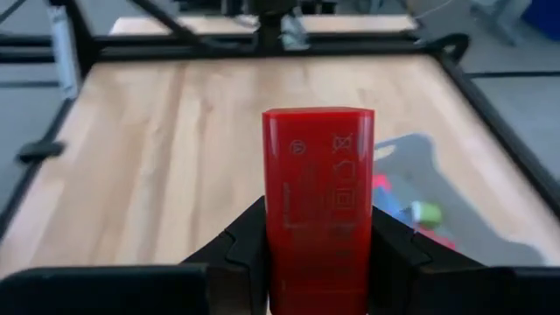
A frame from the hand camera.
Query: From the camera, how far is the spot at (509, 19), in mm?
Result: 2745 millimetres
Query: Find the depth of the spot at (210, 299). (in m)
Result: 0.037 metres
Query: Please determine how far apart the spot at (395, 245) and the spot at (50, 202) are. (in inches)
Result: 18.0 inches
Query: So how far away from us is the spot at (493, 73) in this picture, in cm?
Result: 216.1 centimetres
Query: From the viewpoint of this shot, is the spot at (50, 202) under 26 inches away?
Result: Yes
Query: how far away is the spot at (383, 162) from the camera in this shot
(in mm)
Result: 387 millimetres
